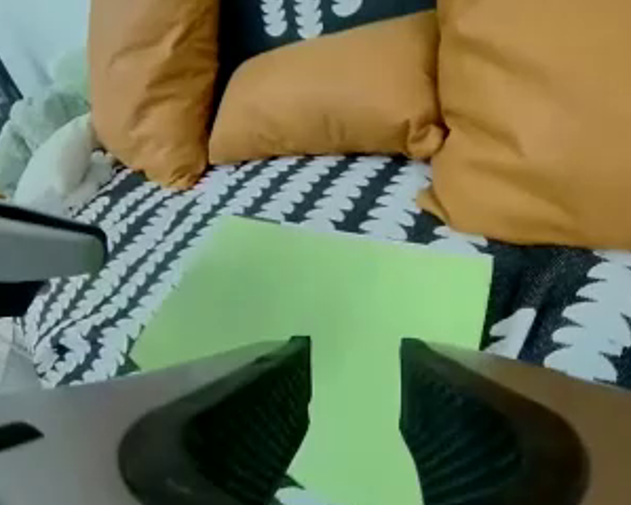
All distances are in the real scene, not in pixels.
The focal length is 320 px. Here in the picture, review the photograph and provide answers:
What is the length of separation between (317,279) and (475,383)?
0.175m

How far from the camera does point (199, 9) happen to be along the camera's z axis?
1.248ft

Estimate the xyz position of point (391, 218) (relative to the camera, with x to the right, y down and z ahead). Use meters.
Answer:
(0.068, -0.029, 0.280)

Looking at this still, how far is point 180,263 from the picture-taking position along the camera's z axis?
0.359m

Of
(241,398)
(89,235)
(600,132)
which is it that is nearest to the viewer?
(241,398)

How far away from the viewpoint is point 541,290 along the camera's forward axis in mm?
180

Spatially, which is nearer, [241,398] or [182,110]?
[241,398]

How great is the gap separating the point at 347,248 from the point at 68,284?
0.440 meters

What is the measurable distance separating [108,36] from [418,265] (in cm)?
57.9

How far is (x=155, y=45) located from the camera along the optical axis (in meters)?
0.391

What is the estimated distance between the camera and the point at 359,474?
0.538ft

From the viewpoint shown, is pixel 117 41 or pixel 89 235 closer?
pixel 89 235

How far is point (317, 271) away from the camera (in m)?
0.247

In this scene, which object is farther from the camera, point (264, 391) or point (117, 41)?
point (117, 41)

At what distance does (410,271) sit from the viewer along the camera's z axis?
0.710ft

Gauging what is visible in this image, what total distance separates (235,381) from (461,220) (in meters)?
0.211

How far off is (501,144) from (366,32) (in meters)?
0.212

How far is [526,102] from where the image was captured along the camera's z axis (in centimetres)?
15.5

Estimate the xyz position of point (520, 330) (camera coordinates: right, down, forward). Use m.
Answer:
(0.124, 0.053, 0.176)

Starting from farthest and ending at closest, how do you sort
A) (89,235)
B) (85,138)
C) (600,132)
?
1. (85,138)
2. (89,235)
3. (600,132)

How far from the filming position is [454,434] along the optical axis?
0.075m

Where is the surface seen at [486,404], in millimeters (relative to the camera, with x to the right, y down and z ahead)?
(35, 34, 62)

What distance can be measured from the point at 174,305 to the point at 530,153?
0.978ft
